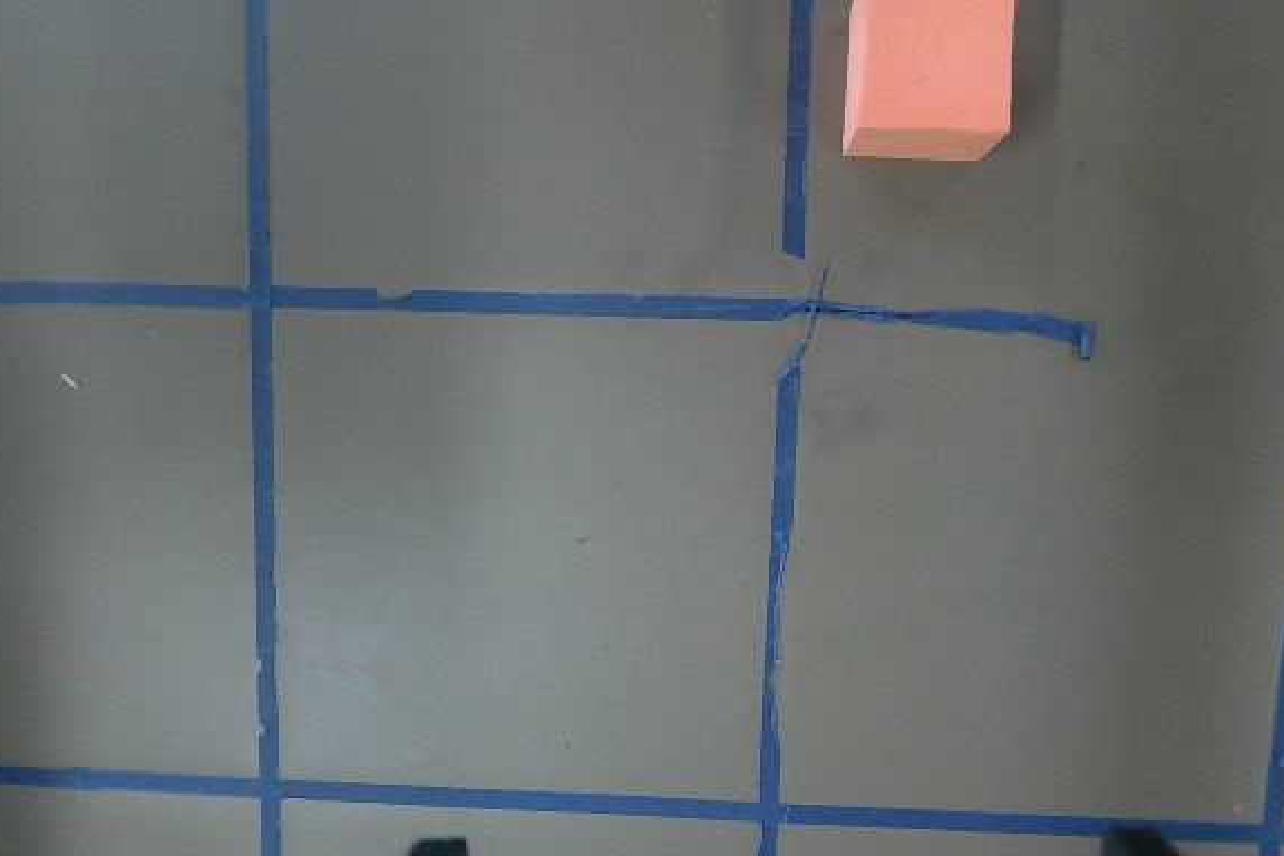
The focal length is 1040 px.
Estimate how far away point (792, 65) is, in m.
0.455
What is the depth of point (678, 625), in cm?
49.2
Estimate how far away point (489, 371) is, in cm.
47.9
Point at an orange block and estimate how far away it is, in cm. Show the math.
Position in the image: (935, 56)
Opposite edges: (848, 56), (1013, 63)
Span in pixels = √((1013 - 848)² + (63 - 56)²) = 165 px
Actual span ≈ 6.4 cm
Distance from the camera = focal length · actual span / span in pixels = 1040 · 6.4 / 165 = 40.3 cm
